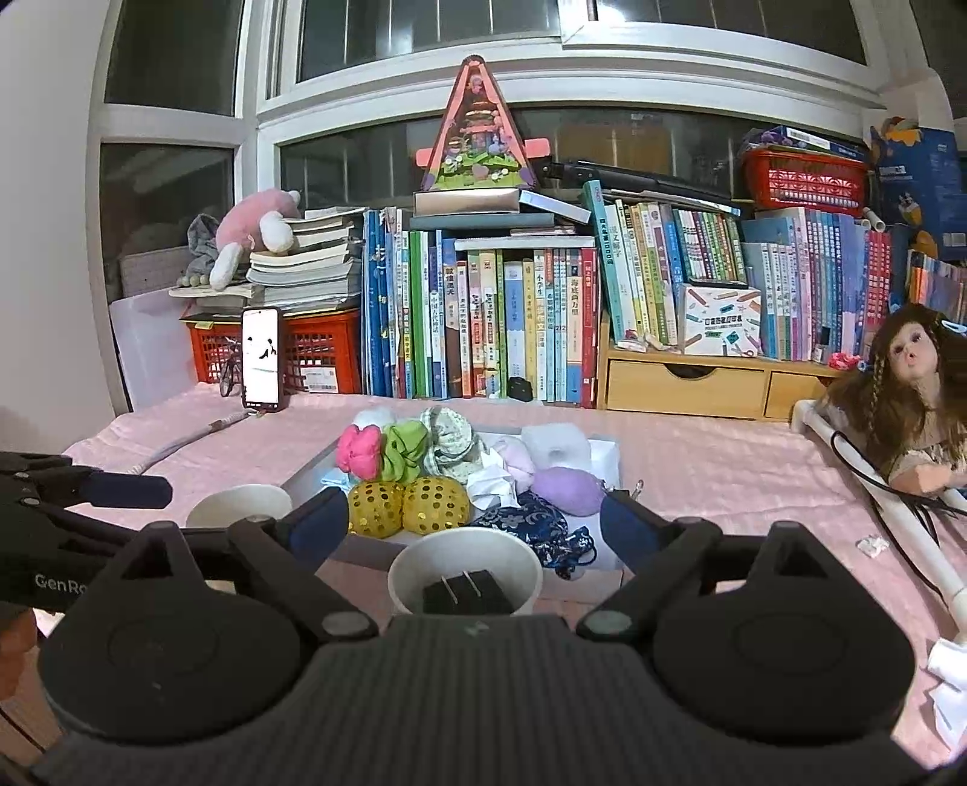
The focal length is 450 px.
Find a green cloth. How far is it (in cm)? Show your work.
Pixel: (404, 446)
Edge pixels: (401, 482), (408, 420)
Span in the image = sqrt((408 - 401)^2 + (482 - 420)^2) = 62 px
Actual span: about 5.5 cm
Distance from the camera = focal length * actual span / span in the image = 450 * 5.5 / 62 = 39.9 cm
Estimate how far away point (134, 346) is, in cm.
62.2
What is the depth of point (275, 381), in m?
0.65
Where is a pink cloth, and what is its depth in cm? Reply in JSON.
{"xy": [743, 476], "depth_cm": 42.6}
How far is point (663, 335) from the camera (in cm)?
63.7
